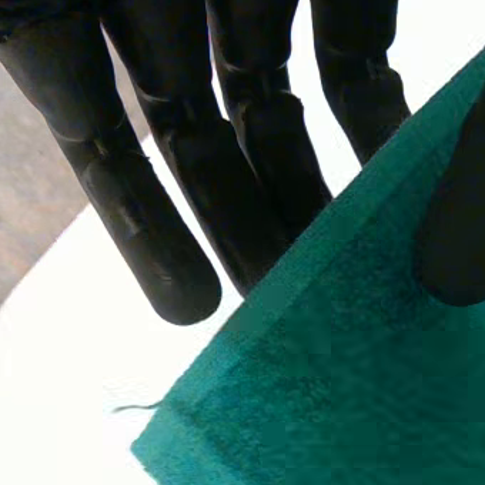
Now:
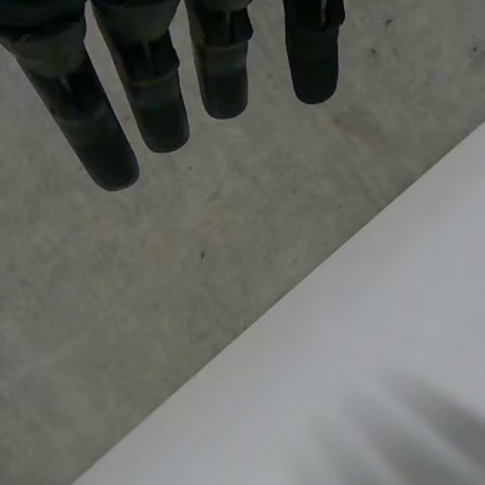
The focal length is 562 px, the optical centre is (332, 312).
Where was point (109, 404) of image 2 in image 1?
[40, 196]
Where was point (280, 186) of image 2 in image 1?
out of view
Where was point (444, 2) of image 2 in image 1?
out of view
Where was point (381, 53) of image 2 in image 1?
out of view
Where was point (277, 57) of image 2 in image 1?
out of view
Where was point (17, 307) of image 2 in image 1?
out of view
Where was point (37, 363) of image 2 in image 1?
out of view
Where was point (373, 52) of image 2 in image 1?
out of view
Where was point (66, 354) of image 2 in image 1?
out of view
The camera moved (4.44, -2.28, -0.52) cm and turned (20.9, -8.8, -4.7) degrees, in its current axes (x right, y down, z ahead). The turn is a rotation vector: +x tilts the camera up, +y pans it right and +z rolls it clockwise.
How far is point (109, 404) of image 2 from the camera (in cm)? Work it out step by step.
Same point in image 1: (40, 196)
Lens distortion: small
Corrected for the turn = (40, 196) rotated by (-20.9, 8.8, 4.7) degrees = (147, 386)
Shift in x = 147 - 109 = 38 px
Pixels from centre = 147 - 332 = -185 px
Depth = (focal length * move right - pixels from centre * move ahead) / shift = (562 * 4.44 - (-185) * (-0.52)) / 38 = (2495.28 - 96.2) / 38 = 2399.08 / 38 = 63.1 cm
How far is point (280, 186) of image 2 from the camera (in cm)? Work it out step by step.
Same point in image 1: out of view, so can't triangulate
Estimated depth ≈ 65.6 cm
